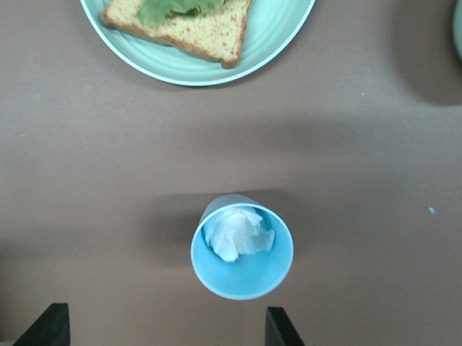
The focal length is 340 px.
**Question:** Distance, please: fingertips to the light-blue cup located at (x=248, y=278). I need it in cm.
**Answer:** 13.4 cm

